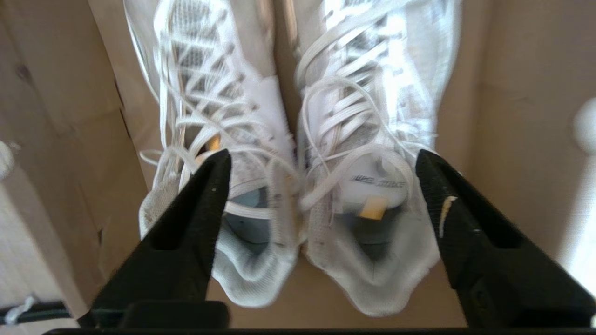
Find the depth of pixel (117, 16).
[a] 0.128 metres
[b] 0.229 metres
b
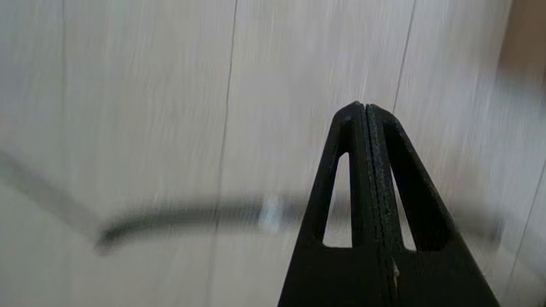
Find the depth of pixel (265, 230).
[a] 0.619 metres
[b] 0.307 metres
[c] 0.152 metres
a
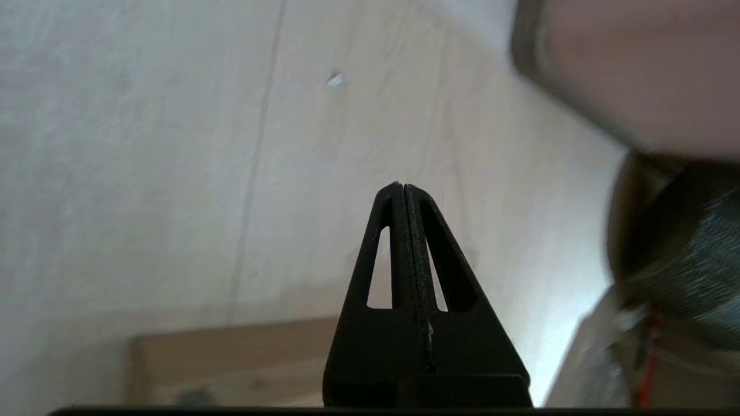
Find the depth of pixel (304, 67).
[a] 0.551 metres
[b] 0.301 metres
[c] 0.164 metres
b
